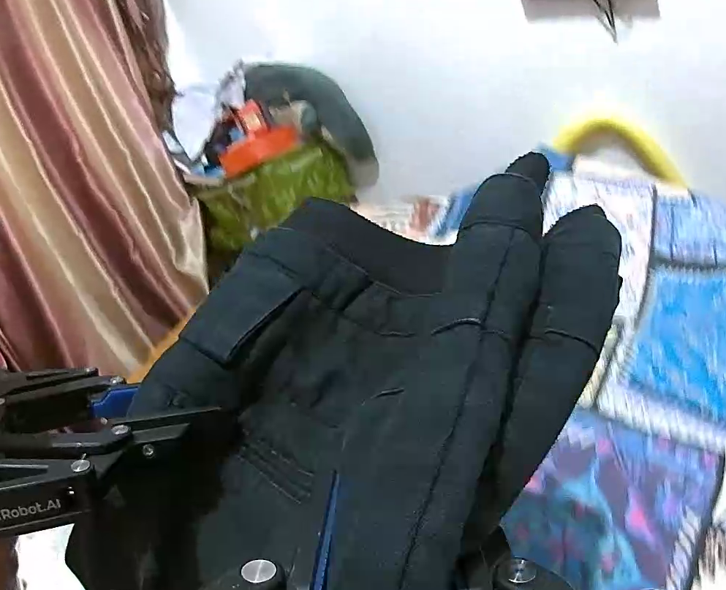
Depth reading at the surface at <245, 576>?
=> 7.2 centimetres
Now determine: the surface at <366, 264> or the surface at <444, 14>, which is farther from the camera?
=> the surface at <444, 14>
Which one's further back, the surface at <273, 369> or the surface at <414, 207>?
=> the surface at <414, 207>
